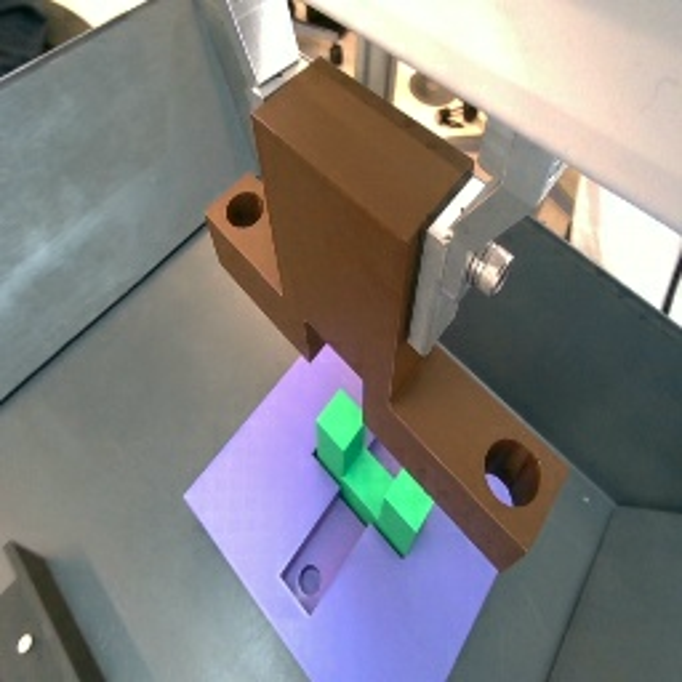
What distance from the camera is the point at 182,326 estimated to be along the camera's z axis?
1.625ft

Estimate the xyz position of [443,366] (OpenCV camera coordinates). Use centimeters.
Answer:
(4.5, 0.8, 17.0)

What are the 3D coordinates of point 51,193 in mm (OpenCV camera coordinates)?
(-317, -125, 464)

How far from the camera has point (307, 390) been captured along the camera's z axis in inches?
15.99

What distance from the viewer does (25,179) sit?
1.476 feet

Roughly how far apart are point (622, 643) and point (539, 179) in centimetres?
36.9

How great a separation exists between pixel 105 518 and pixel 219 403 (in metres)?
0.136

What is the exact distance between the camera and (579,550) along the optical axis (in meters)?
0.400

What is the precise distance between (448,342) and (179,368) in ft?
1.024

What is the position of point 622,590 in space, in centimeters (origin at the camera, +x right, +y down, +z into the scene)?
(24.9, 16.2, 35.6)

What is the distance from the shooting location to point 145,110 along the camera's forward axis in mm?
514

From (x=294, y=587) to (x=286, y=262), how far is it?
260mm

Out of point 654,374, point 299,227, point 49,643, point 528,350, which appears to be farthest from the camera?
point 528,350

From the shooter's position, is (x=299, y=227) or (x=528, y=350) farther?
(x=528, y=350)

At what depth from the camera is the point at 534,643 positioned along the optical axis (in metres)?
0.366

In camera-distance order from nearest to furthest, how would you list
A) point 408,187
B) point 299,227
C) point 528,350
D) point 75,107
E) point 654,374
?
point 408,187, point 299,227, point 654,374, point 528,350, point 75,107

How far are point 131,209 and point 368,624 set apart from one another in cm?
44.1

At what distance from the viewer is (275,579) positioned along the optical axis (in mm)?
335

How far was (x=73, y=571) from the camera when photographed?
38.2 centimetres

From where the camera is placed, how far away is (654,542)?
36.5 cm

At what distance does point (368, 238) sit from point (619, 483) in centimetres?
42.2

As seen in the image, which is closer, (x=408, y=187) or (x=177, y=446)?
(x=408, y=187)

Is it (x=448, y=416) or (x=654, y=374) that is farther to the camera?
(x=654, y=374)
